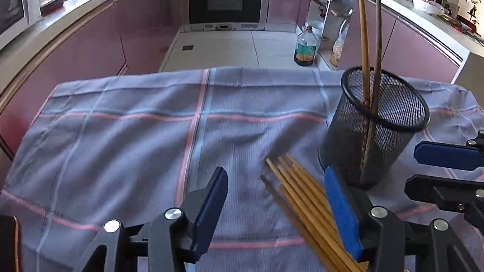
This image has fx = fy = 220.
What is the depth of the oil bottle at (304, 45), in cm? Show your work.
Physical size ≈ 17.7 cm
Edges: (296, 43), (317, 48)
Size in pixels = sqrt((317 - 296)^2 + (48 - 43)^2) = 22 px
Distance from the camera = focal length * physical size / size in pixels = 220 * 17.7 / 22 = 177.0 cm
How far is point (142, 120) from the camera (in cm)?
23.2
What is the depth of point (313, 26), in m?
1.876
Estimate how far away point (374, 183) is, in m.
0.206
